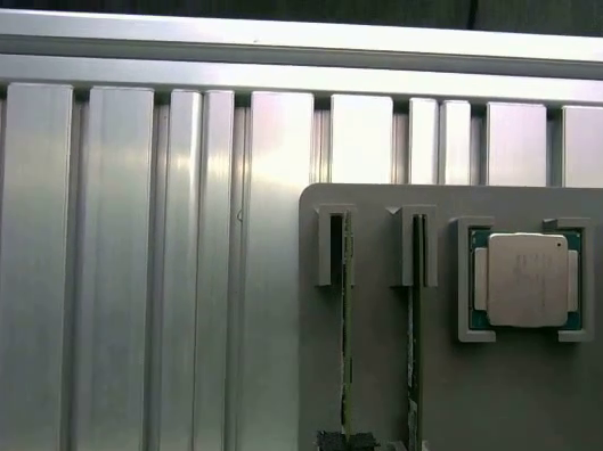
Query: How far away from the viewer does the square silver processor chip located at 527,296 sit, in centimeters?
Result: 20.2 centimeters
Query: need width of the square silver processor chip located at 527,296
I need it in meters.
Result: 0.038 meters
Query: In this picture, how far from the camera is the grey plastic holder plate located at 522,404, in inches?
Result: 8.5 inches
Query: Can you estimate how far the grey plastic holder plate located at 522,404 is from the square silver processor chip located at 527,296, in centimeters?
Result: 5.4 centimeters
